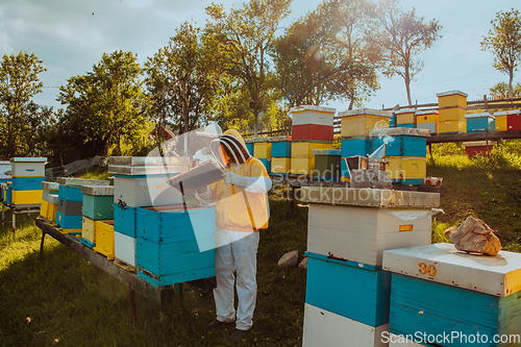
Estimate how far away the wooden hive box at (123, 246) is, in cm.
274.2
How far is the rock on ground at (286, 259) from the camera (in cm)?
439.1
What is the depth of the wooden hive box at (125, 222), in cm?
267.2
